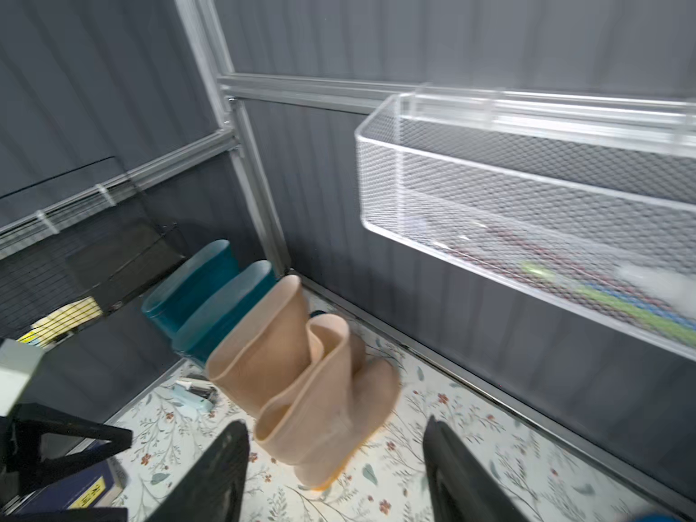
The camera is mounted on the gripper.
Question: How far apart are the jaw tips and the beige boot at (268,351) in centimeters? Tell me briefly.
Answer: About 32.2 centimetres straight-line.

